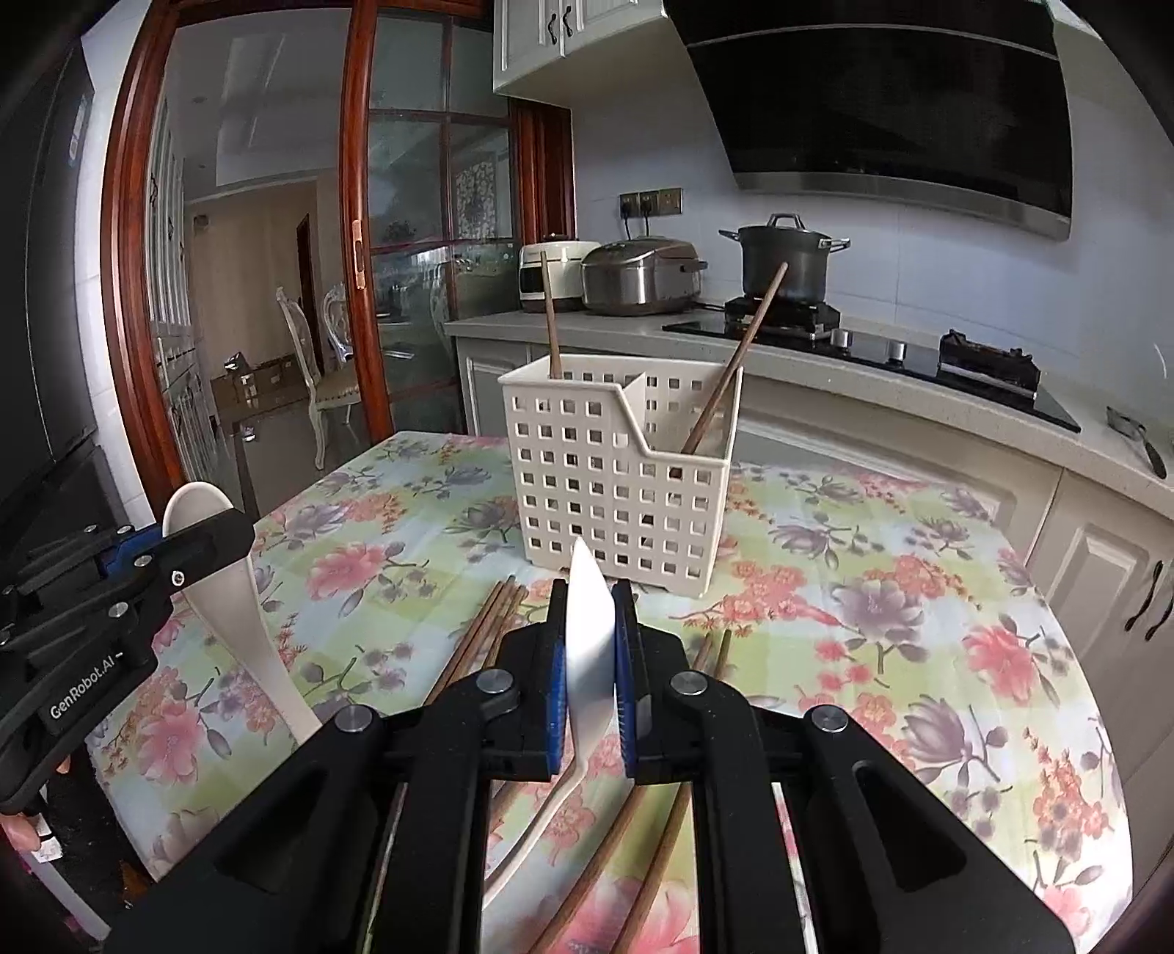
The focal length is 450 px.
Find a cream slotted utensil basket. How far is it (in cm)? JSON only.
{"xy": [601, 472], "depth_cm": 28.8}
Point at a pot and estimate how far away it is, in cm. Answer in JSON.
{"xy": [768, 246], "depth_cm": 77.0}
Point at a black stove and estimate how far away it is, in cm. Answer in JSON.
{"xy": [800, 319], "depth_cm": 78.9}
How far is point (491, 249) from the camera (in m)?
1.505
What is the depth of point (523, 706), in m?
0.076
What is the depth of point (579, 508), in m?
0.312
